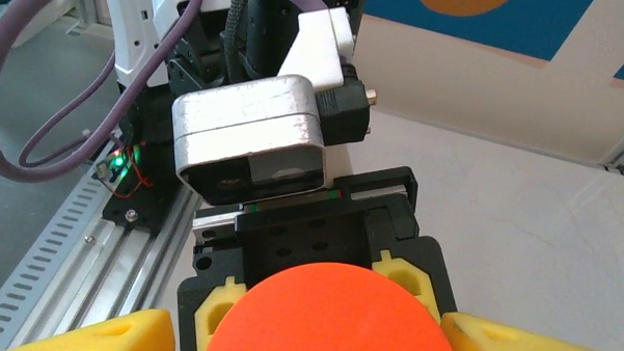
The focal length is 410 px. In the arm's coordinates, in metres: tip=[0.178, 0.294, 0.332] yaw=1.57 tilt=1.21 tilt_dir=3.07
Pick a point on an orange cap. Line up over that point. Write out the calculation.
Orange cap: at (326, 350)
Where the gripper would land: (305, 330)
Offset right in the picture ≈ 0.001 m
Offset up in the picture ≈ -0.010 m
Picture right, in the arm's axes = (cos(yaw), sin(yaw)) = (cos(1.57), sin(1.57)) = (0.001, 1.000)
Picture up, in the arm's axes = (-sin(yaw), cos(yaw)) = (-1.000, 0.001)
Move = offset right × picture right + offset up × picture up = 0.001 × (0.001, 1.000) + (-0.010) × (-1.000, 0.001) = (0.010, 0.001) m
Target = tip + move = (0.178, 0.294) + (0.010, 0.001) = (0.188, 0.295) m
Length of the move = √(0.010² + 0.001²) = 0.010 m
Lined up before moving (within 0.02 m)? 0.010 < 0.02, so yes
